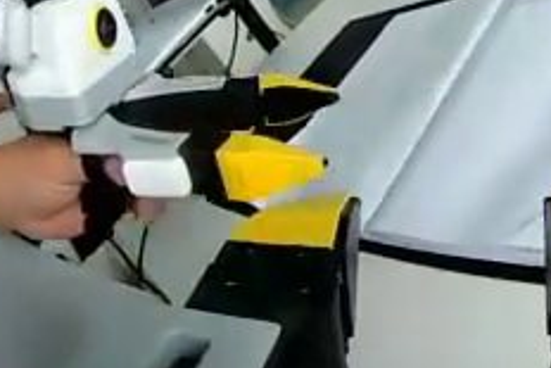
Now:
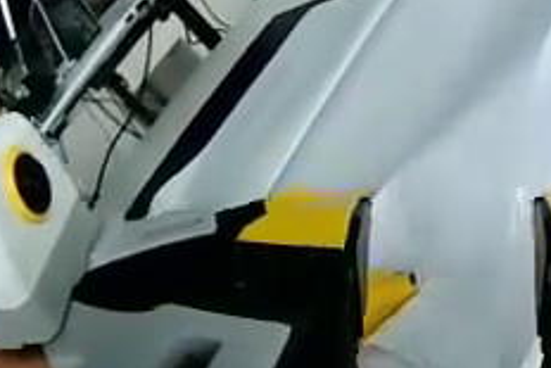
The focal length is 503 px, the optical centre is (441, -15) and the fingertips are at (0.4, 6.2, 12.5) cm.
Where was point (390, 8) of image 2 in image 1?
[494, 21]
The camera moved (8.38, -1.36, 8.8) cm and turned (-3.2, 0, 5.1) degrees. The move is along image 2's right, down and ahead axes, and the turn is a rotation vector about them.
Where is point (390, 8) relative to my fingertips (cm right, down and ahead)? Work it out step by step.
Same point in image 1: (494, 21)
Lens distortion: small
With the camera's turn undone = (494, 21) rotated by (3.2, 0, -5.1) degrees = (496, -12)
Shift in x = 496 - 390 = 106 px
Pixels from centre = 496 - 441 = 55 px
Depth = (focal length * move right - pixels from centre * move ahead) / shift = (503 * 8.38 - 55 * 8.8) / 106 = (4215.14 - 484) / 106 = 3731.14 / 106 = 35.2 cm
Right of the camera = (x - centre x) * depth / focal length = (390 - 441) * 35.2 / 503 = -3.6 cm
Down from the camera = (y - centre y) * depth / focal length = (8 - (-15)) * 35.2 / 503 = 1.6 cm
Offset = (right, down, depth) - fingertips = (-3.6, 1.6, 35.2) - (0.4, 6.2, 12.5) = (-4.0, -4.6, 22.7) cm
Would the fingertips close on that exact spot? no
